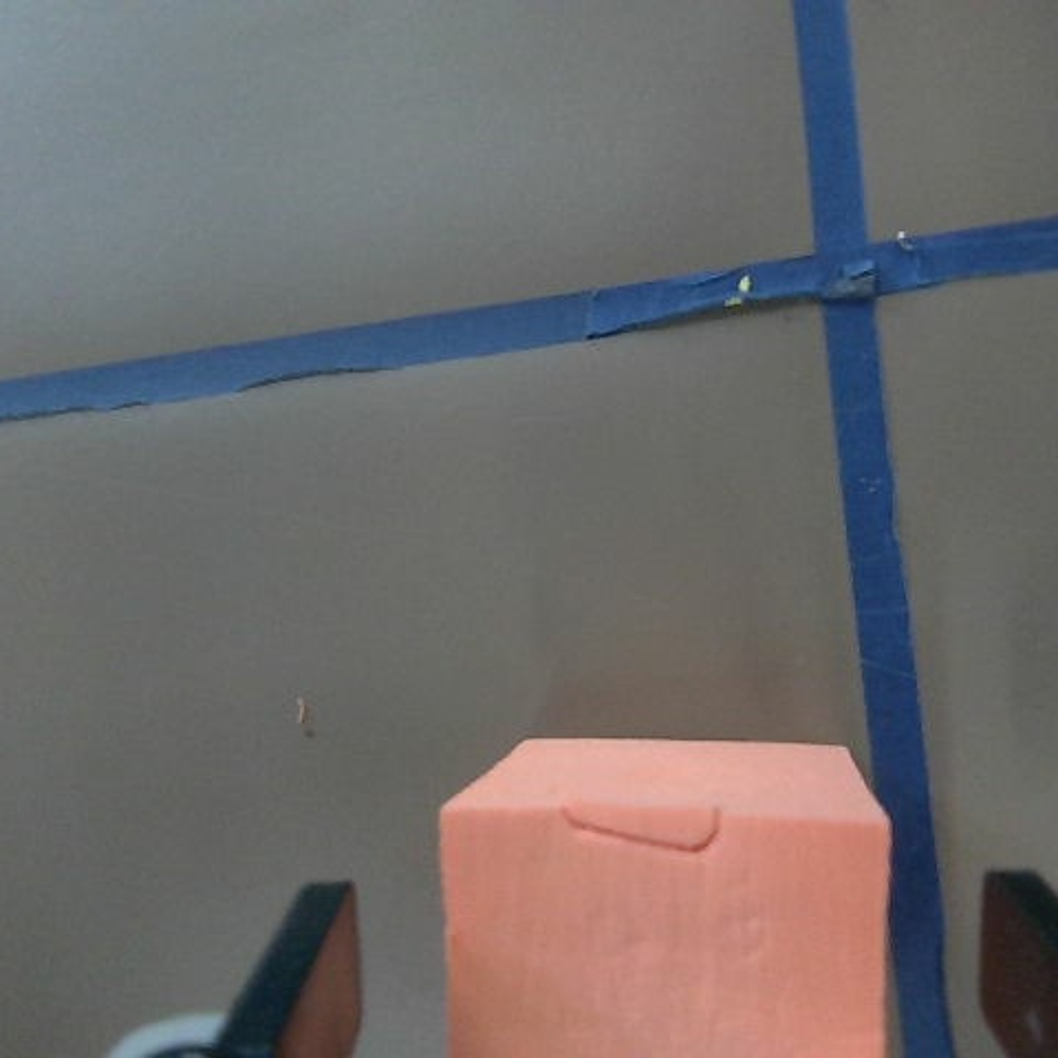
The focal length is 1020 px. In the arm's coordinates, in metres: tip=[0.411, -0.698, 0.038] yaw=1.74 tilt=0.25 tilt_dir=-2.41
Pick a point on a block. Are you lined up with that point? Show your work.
Block: pixel (666, 918)
Going straight down, the gripper lands at: (662, 900)
Error right in the picture ≈ 0.003 m
Error up in the picture ≈ 0.004 m
Picture right, in the arm's axes = (cos(yaw), sin(yaw)) = (cos(1.74), sin(1.74)) = (-0.168, 0.986)
Picture up, in the arm's axes = (-sin(yaw), cos(yaw)) = (-0.986, -0.168)
Move = error right * picture right + error up * picture up = 0.003 * (-0.168, 0.986) + 0.004 * (-0.986, -0.168) = (-0.004, 0.002) m
New position = tip + move = (0.411, -0.698) + (-0.004, 0.002) = (0.407, -0.696) m
Length of the move = sqrt((-0.004)^2 + 0.002^2) = 0.004 m
Lined up (within 0.02 m)? 0.004 < 0.02, so yes
